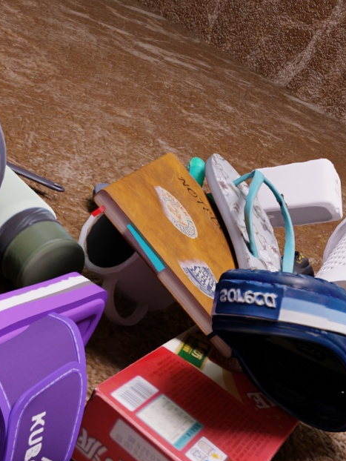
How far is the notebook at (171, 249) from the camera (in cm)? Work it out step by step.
Endpoints: (96, 192), (231, 354)
Physical size ≈ 18.9 cm
Size in the image = √((231 − 96)² + (354 − 192)²) = 211 px
Focal length ≈ 680 px
Distance from the camera = focal length × physical size / size in the image = 680 × 18.9 / 211 = 60.9 cm
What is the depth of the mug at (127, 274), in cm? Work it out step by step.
Endpoints: (93, 211), (165, 308)
Physical size ≈ 11.3 cm
Size in the image = √((165 − 93)² + (308 − 211)²) = 121 px
Distance from the camera = focal length × physical size / size in the image = 680 × 11.3 / 121 = 63.5 cm
